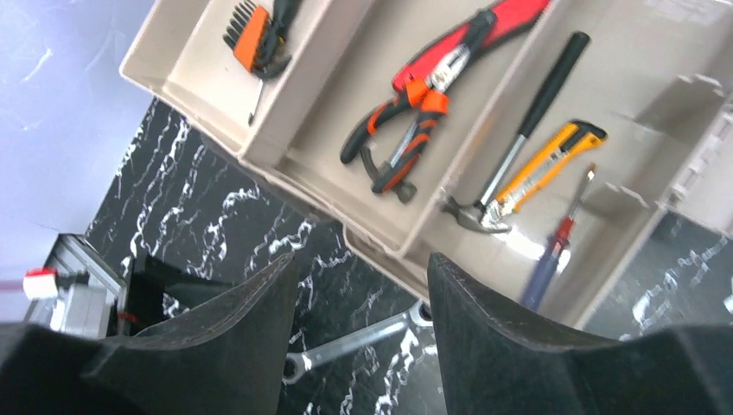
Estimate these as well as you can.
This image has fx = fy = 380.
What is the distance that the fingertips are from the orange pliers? ~19.5 centimeters
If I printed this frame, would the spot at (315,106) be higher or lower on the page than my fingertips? higher
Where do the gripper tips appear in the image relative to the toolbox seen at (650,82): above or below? below
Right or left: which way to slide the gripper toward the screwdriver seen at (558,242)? right
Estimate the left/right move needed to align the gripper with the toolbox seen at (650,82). right 30.4 centimeters
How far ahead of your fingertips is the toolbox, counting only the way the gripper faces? ~26.1 centimeters
